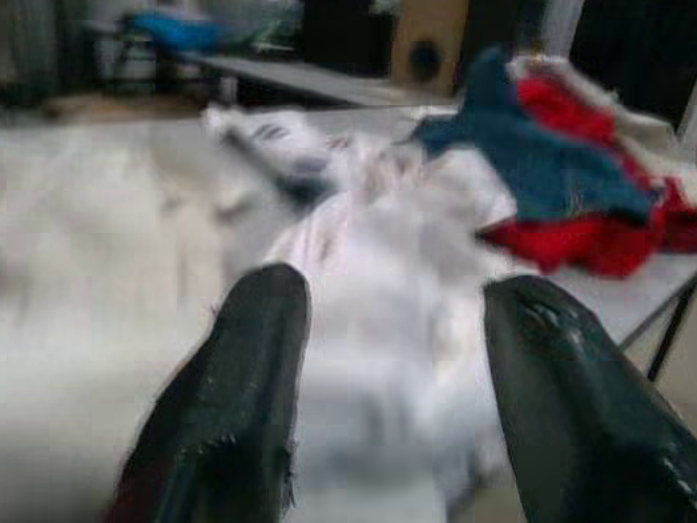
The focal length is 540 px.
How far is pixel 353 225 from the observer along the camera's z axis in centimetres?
37.1

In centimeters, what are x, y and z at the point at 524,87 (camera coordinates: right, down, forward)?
(21.8, -21.6, 66.2)

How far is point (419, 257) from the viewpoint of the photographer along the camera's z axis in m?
0.379

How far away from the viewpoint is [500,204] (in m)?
0.475

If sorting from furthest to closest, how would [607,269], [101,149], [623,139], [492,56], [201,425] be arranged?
[623,139] > [492,56] > [607,269] > [101,149] > [201,425]

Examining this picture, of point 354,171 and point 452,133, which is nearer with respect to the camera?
point 354,171

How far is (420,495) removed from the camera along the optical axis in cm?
24.3

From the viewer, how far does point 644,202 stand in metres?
0.490

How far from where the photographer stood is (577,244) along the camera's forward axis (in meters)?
0.489

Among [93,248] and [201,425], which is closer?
[201,425]

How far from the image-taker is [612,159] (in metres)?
0.540

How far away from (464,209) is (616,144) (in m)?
0.414

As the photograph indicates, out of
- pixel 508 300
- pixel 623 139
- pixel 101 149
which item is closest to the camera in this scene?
pixel 508 300

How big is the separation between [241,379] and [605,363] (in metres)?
0.046

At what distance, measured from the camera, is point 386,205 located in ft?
1.257

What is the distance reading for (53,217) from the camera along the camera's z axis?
334 millimetres

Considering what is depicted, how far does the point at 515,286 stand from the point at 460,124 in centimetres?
59.3

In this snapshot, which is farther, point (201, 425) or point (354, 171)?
point (354, 171)

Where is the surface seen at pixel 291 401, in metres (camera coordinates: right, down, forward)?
(-0.008, 0.020, 0.078)

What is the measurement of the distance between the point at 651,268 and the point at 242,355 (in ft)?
1.830

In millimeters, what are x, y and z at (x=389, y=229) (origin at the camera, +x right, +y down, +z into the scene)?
(28, -22, 373)

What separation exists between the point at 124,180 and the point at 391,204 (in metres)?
0.192

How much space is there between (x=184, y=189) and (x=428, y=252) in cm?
22.3
